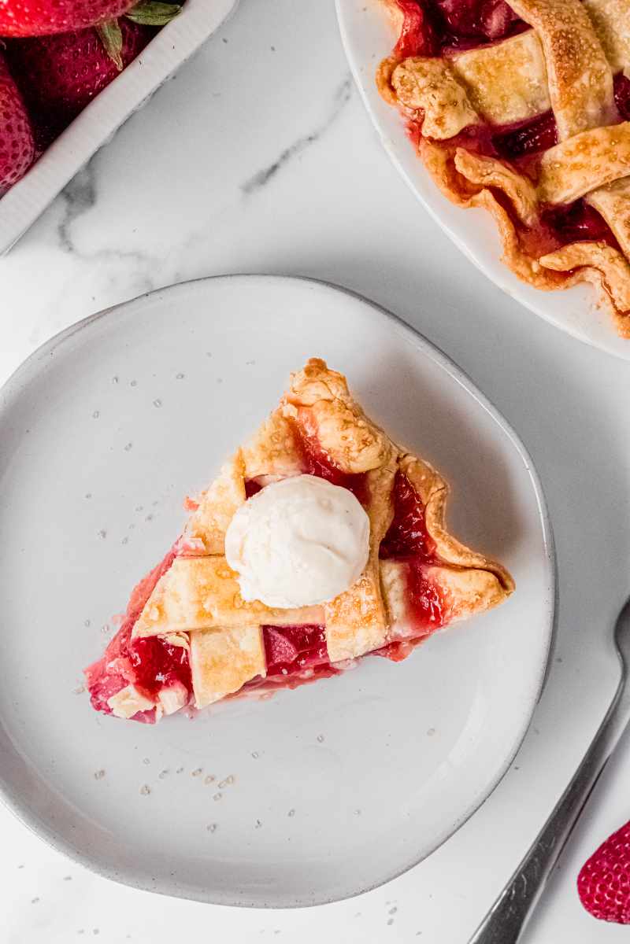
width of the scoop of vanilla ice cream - 4.5 centimetres
